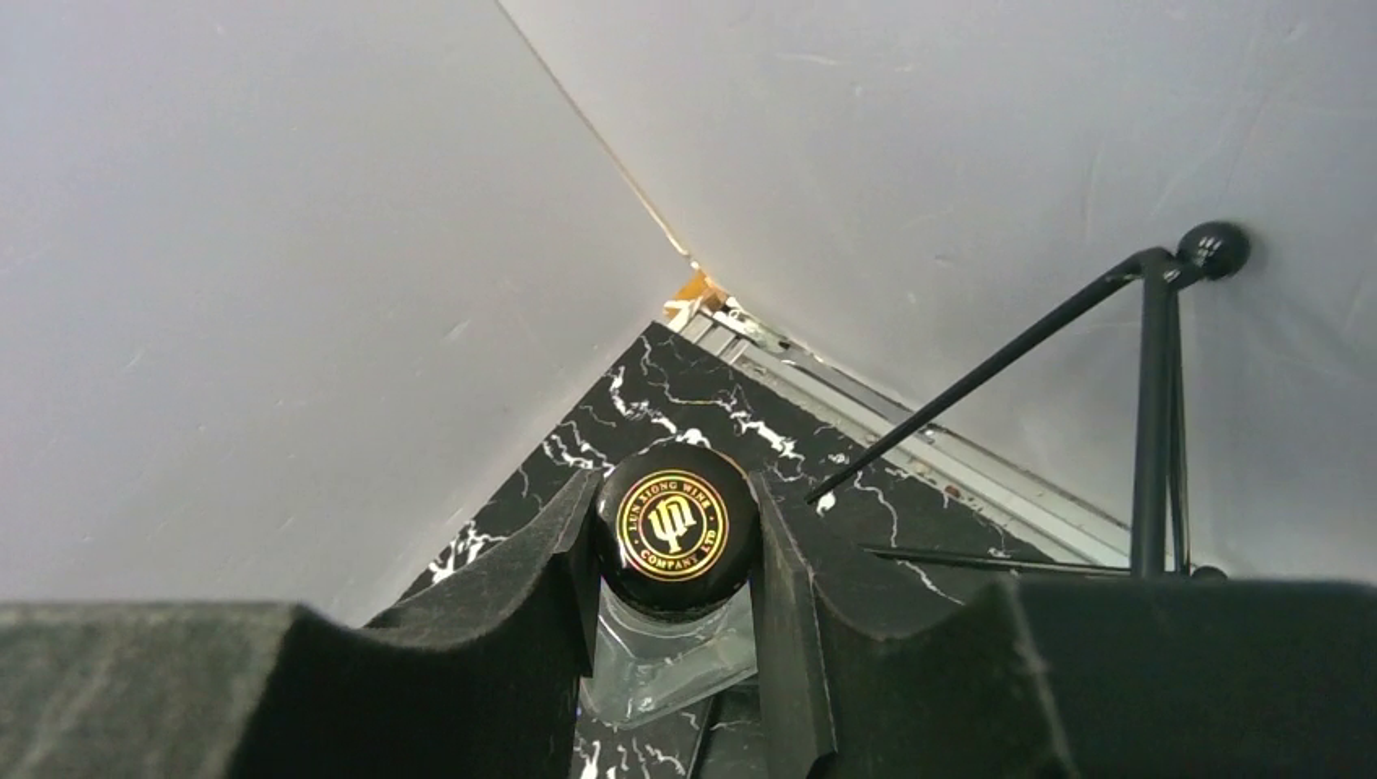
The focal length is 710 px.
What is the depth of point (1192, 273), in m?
0.16
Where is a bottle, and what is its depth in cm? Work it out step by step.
Location: (676, 503)
Edges: (603, 580), (747, 592)
Size in the image = sqrt((747 - 603)^2 + (592 - 580)^2) = 144 px
Real size: about 2.5 cm
Depth = focal length * real size / size in the image = 710 * 2.5 / 144 = 12.3 cm
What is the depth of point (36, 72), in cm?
32.2
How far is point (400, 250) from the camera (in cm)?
44.4
